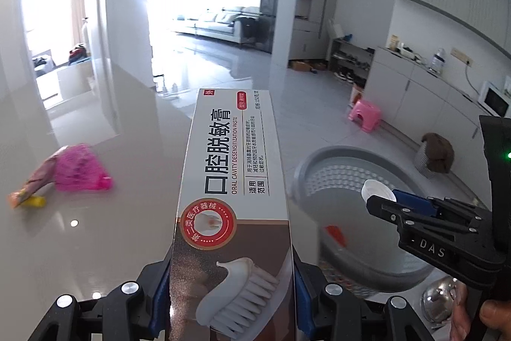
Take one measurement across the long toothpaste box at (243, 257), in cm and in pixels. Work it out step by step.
True size ~ 5.2 cm
Endpoints: (167, 254), (291, 259)
Size in the image = sqrt((291 - 167)**2 + (259 - 254)**2) = 124 px
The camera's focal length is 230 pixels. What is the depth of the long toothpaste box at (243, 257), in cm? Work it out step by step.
Distance from the camera = focal length * true size / size in the image = 230 * 5.2 / 124 = 9.6 cm
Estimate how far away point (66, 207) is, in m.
0.218
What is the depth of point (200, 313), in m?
0.080
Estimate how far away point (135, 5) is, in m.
1.472
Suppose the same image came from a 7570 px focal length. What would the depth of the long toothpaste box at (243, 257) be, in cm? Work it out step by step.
Distance from the camera = focal length * true size / size in the image = 7570 * 5.2 / 124 = 317.5 cm
